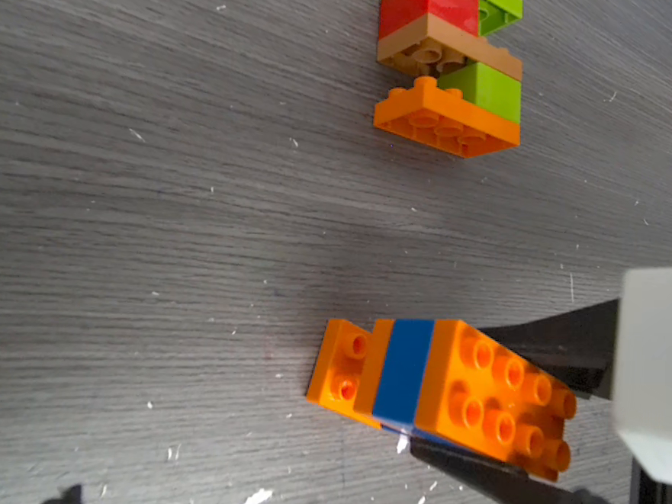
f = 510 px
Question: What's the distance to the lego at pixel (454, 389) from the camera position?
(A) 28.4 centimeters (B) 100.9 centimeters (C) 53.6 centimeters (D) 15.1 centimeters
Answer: (D)

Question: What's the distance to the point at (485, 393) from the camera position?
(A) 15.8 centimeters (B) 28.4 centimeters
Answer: (A)

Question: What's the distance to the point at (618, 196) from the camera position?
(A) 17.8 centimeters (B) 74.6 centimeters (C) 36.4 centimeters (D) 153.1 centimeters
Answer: (C)

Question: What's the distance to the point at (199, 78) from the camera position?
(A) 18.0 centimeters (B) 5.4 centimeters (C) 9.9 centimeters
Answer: (A)

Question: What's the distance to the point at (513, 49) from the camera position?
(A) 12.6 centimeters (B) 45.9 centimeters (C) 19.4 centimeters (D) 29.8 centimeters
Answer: (D)

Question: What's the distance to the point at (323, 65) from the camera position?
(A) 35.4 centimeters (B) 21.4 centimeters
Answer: (B)

